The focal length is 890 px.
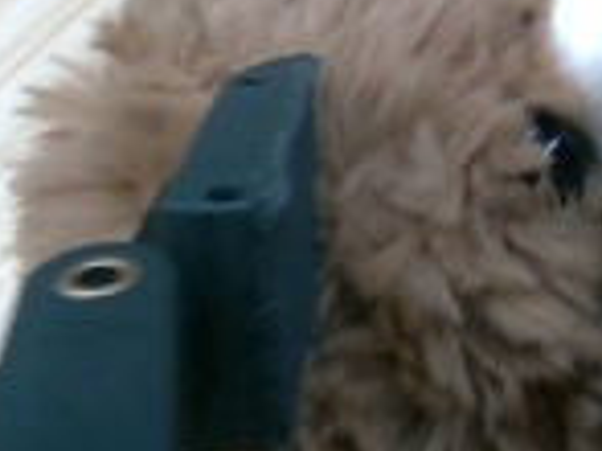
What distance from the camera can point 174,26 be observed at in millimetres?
122

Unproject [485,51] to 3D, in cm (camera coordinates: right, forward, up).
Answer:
(2.3, 10.5, 2.1)

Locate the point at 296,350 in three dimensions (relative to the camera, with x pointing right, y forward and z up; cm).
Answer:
(0.0, 8.8, -1.2)

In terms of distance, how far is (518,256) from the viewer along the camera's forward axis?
9.7cm

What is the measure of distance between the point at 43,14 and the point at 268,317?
236 mm

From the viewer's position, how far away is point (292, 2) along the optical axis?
0.384ft

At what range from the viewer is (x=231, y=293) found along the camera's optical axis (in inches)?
3.11

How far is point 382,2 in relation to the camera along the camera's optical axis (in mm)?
111

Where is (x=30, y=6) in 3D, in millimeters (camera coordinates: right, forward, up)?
(-85, 294, 70)

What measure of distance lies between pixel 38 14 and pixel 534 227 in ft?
0.755

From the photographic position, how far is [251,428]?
0.084 meters

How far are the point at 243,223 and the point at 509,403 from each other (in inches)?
1.52

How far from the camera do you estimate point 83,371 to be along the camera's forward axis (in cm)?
6.6

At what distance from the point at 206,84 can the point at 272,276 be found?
0.141 feet

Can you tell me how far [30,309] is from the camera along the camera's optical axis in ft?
0.239

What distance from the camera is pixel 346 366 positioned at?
9.9cm

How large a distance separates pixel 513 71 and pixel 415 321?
3.2 cm

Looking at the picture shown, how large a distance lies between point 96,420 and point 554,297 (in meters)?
0.054
